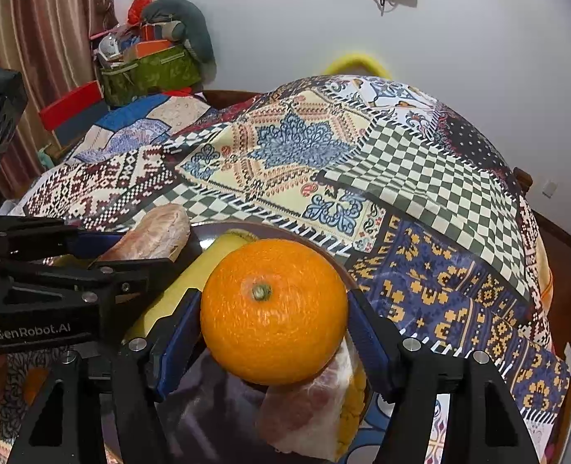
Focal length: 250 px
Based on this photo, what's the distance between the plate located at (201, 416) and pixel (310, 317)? about 0.094m
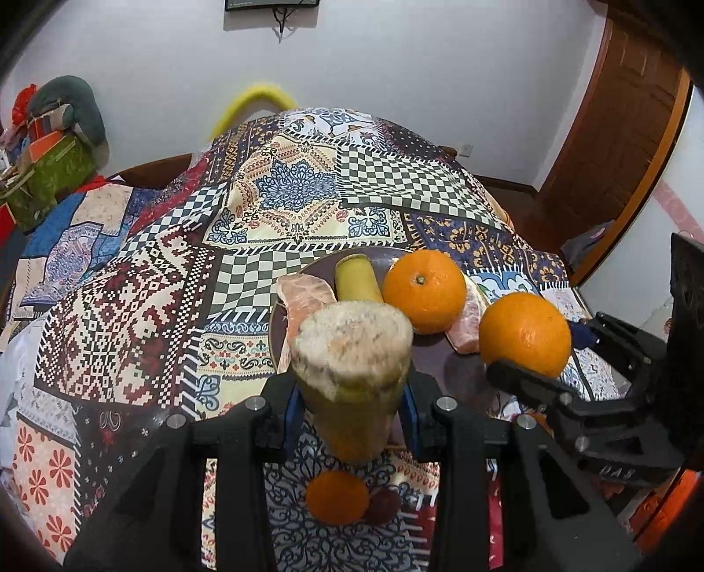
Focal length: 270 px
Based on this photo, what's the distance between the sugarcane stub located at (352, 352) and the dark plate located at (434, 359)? about 0.151m
